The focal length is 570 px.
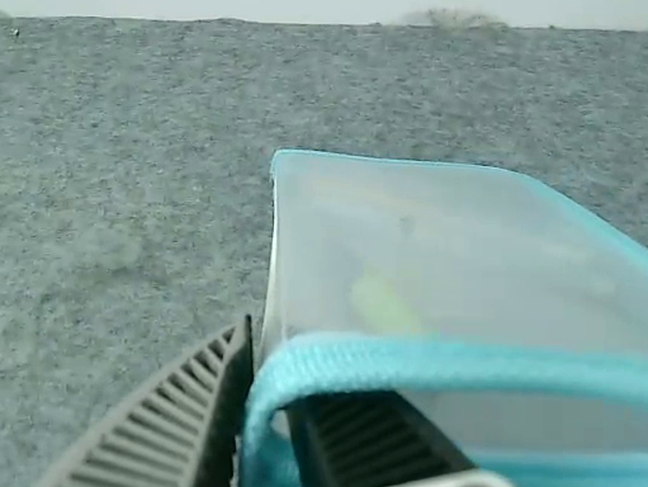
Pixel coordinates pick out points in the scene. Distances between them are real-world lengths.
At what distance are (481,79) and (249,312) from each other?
0.620 feet

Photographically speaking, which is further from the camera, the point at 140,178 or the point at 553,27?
the point at 553,27

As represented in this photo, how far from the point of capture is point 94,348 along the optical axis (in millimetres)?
217

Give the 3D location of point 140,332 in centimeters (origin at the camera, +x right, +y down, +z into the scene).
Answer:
(-7.1, 3.5, 22.1)

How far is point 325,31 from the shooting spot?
0.349 metres

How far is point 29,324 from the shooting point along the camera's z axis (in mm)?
224

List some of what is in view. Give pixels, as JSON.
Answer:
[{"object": "pouch", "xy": [472, 301]}]

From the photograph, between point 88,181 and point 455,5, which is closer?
point 88,181

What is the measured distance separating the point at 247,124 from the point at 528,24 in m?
0.188

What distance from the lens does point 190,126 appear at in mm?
294

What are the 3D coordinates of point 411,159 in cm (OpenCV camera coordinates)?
(4.2, -4.1, 27.8)

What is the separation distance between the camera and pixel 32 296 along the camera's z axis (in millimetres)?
231

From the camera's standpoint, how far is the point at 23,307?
0.228 metres

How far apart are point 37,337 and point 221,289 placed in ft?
0.235

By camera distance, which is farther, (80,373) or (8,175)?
(8,175)

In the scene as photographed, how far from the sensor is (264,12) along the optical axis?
1.177ft

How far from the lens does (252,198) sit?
0.263 m

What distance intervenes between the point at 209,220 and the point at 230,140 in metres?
0.053
